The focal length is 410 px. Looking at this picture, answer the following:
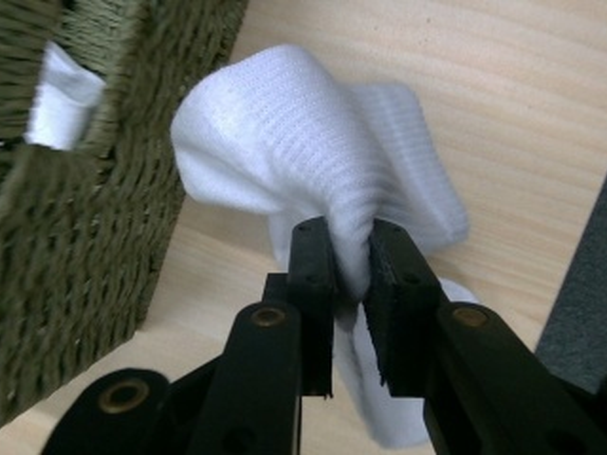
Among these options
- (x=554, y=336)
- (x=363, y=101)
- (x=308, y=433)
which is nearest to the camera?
(x=363, y=101)

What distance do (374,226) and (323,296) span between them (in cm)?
3.5

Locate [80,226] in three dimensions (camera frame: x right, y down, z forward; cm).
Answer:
(-7.0, 0.0, 13.1)

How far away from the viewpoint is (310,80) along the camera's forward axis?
124mm

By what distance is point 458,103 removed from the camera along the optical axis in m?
0.178

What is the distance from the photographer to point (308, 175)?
0.363 ft

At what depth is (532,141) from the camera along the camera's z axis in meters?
0.175

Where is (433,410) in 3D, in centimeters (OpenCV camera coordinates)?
(2.3, 3.3, 7.3)

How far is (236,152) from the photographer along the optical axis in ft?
0.395

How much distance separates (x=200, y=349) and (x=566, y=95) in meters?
0.202

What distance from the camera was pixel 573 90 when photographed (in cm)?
17.2

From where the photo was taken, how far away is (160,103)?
0.148m

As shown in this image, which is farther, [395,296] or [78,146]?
[78,146]

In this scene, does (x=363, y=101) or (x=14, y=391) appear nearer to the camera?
(x=14, y=391)

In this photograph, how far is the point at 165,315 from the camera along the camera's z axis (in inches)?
8.02

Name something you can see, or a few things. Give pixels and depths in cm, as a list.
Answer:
- sock (327, 162): 10.7 cm

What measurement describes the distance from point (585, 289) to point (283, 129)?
89.5cm

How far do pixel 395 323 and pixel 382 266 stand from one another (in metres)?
0.013
